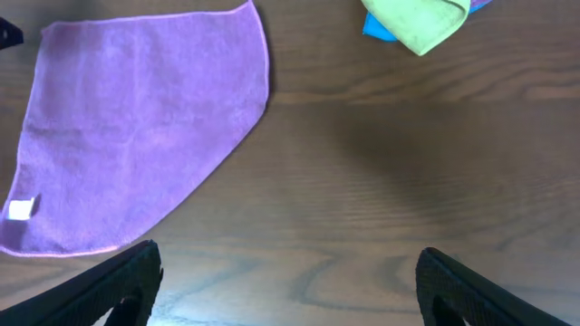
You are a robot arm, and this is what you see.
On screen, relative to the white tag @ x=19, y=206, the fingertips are lower.
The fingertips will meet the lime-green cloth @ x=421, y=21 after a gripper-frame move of 0.161m to the right, 0.080m up and 0.323m forward.
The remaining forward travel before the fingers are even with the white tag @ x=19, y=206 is 0.200m.
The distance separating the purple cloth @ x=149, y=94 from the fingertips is 0.335m.
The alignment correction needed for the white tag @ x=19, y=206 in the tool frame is 0.299m to the left and 0.109m down.
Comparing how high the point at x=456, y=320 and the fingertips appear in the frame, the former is lower.
